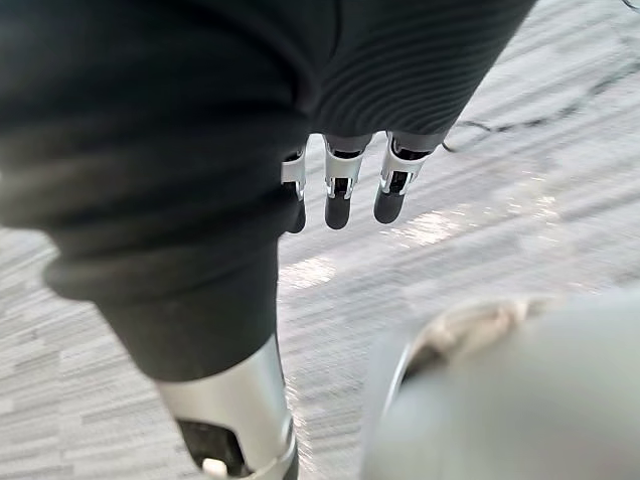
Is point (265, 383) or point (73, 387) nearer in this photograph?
point (265, 383)

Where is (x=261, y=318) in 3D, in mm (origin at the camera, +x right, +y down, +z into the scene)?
(-13, 18, 68)

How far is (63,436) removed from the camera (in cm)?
69.3

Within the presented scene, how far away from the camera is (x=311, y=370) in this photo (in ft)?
1.761

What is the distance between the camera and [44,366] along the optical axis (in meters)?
0.772

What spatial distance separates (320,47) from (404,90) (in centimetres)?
3.4

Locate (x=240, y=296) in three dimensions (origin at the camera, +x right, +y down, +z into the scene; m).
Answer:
(-0.016, 0.012, 0.062)

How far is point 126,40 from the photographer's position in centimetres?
4.0

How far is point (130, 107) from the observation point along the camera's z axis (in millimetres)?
43

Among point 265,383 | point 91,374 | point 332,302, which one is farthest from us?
point 91,374

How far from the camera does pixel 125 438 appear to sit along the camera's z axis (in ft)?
2.088

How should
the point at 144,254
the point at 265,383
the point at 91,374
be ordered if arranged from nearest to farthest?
the point at 144,254
the point at 265,383
the point at 91,374

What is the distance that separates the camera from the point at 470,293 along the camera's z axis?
490mm

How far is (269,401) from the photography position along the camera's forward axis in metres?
0.073

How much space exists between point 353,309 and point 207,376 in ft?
1.641

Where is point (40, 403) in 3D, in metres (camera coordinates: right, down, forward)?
(-0.716, 0.418, 0.743)

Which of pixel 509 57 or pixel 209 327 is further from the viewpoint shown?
pixel 509 57

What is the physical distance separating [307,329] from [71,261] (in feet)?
1.767

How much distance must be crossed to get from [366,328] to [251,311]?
0.492 m

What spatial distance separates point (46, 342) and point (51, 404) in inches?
6.39

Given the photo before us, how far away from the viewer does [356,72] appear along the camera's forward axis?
7.2cm

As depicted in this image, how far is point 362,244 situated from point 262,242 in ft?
1.725

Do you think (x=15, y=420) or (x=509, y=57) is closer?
(x=509, y=57)
